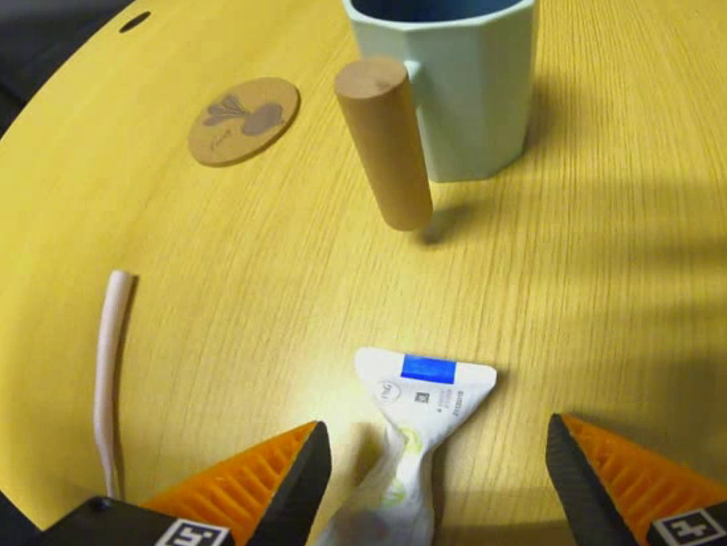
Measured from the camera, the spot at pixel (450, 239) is 19 centimeters away.
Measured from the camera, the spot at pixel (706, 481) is 7 centimeters away.
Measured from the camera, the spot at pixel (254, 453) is 12 centimeters away.
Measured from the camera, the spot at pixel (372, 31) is 13 centimeters away.
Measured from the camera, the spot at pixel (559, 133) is 20 centimeters away.
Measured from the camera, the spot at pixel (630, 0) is 24 centimeters away.
